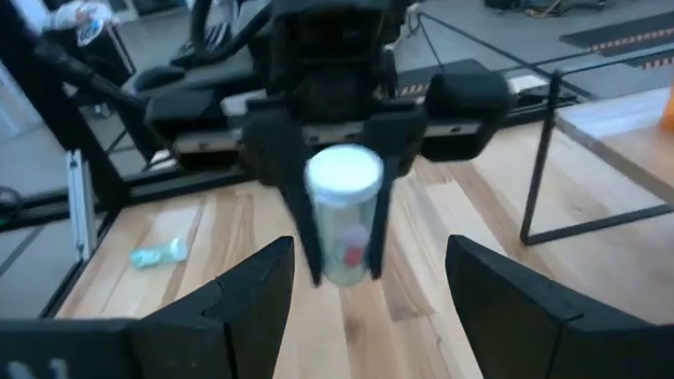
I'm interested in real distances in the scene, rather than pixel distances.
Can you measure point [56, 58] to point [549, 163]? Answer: Approx. 63.5 centimeters.
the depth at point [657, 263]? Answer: Approx. 31.3 centimeters.
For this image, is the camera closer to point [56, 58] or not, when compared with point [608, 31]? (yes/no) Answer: Yes.
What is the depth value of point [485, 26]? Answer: Approx. 383.3 centimeters.
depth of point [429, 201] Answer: Approx. 43.6 centimeters.
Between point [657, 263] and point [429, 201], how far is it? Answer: Approx. 22.2 centimeters.
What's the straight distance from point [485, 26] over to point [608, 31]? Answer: Approx. 116.5 centimeters.
